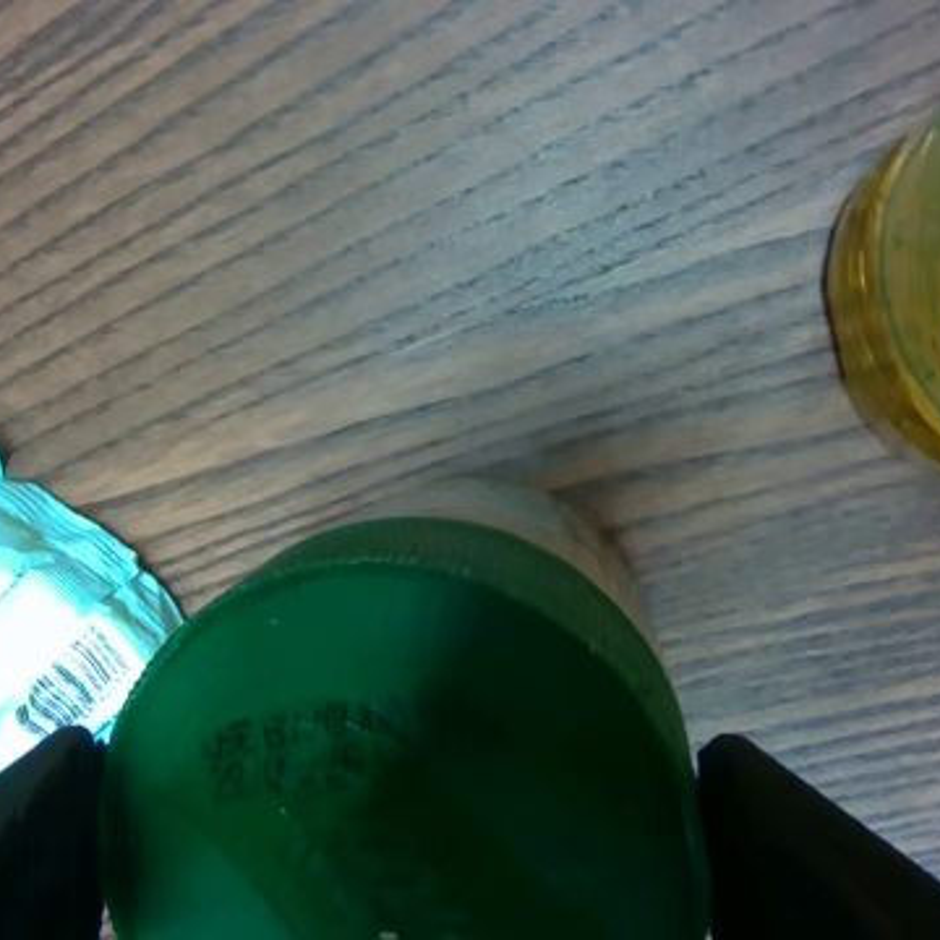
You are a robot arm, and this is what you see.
To reach the horizontal middle of the picture, the barcode label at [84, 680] must slide right.
Since the barcode label won't move, the green-lidded jar must go to the left in the image to meet it.
Pushing the barcode label to the green-lidded jar moves it, in depth from the camera, closer
